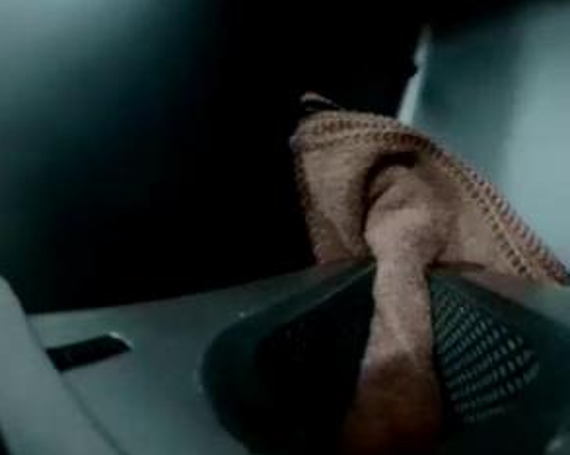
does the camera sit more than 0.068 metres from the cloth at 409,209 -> Yes
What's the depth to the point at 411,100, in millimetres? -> 181 millimetres
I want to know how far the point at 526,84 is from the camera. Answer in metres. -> 0.115 metres
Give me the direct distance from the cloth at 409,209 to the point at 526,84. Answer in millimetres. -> 112 millimetres
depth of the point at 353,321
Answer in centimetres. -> 11.0 centimetres
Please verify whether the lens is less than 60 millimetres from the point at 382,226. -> No
